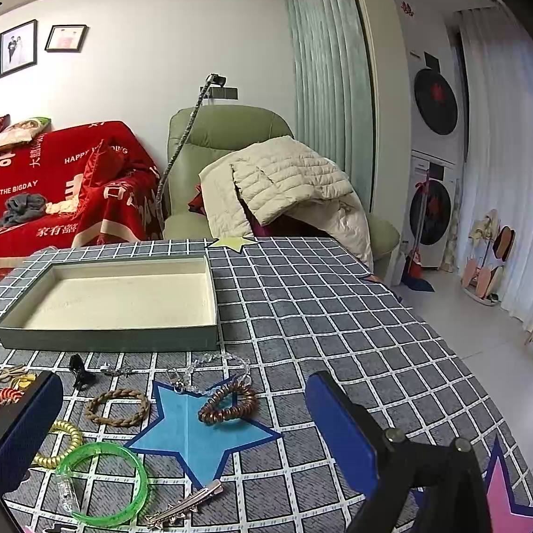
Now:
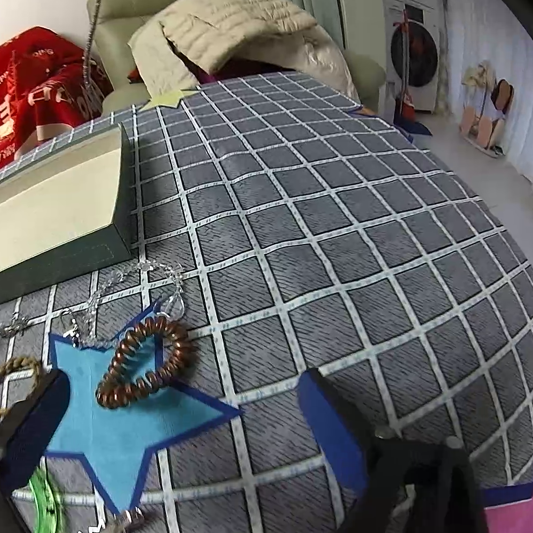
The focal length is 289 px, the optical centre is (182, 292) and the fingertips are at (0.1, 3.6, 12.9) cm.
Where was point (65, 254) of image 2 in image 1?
[169, 335]
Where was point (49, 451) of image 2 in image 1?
[149, 450]
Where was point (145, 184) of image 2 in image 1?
[221, 306]
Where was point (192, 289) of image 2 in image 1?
[255, 373]
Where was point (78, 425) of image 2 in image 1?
[175, 435]
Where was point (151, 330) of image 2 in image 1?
[232, 390]
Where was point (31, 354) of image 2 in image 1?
[138, 390]
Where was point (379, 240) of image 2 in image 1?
[363, 362]
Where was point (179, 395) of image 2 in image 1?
[247, 424]
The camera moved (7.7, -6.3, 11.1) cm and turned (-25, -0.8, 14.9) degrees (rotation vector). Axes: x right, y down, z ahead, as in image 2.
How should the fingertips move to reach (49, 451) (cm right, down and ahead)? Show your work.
Match in image 1: (149, 450)
Lens distortion: large, but it mostly cancels out here
Corrected for the turn = (149, 450) rotated by (25, 0.8, -14.9) degrees = (178, 314)
Shift in y = 314 − 451 = -137 px
Pixels from centre = 314 − 292 = 22 px
Depth = (focal length × move down − pixels from centre × move ahead) ÷ shift = (289 × (-6.3) − 22 × 11.1) ÷ (-137) = (-1820.7 − 244.2) ÷ (-137) = -2064.9 ÷ (-137) = 15.1 cm
Right of the camera ≈ -8.6 cm
Down from the camera ≈ 10.2 cm
From the fingertips = (right, down, depth) − fingertips = (-8.6, 10.2, 15.1) − (0.1, 3.6, 12.9) = (-8.7, 6.6, 2.2) cm
Between the fingers? no
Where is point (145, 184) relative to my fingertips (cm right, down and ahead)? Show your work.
Match in image 1: (221, 306)
Lens distortion: small
Corrected for the turn = (221, 306) rotated by (25, 0.8, -14.9) degrees = (214, 163)
Shift in x = 214 − 145 = 69 px
Pixels from centre = 214 − 182 = 32 px
Depth = (focal length × move right − pixels from centre × move ahead) ÷ shift = (289 × 7.7 − 32 × 11.1) ÷ 69 = (2225.3 − 355.2) ÷ 69 = 1870.1 ÷ 69 = 27.1 cm
Right of the camera ≈ -3.7 cm
Down from the camera ≈ -10.8 cm
From the fingertips = (right, down, depth) − fingertips = (-3.7, -10.8, 27.1) − (0.1, 3.6, 12.9) = (-3.8, -14.4, 14.2) cm
Between the fingers? no
